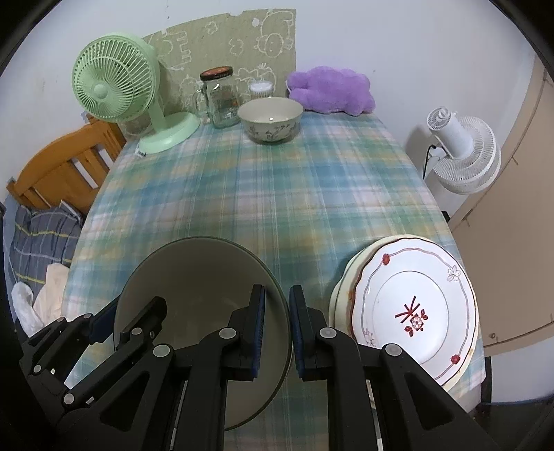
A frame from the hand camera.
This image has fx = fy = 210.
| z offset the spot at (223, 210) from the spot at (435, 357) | 0.152 metres |
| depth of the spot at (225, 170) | 0.359 metres |
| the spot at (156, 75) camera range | 0.254 metres |
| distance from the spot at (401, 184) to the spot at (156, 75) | 0.489 metres |
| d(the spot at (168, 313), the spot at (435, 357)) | 0.273 metres |
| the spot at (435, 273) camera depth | 0.208 metres |
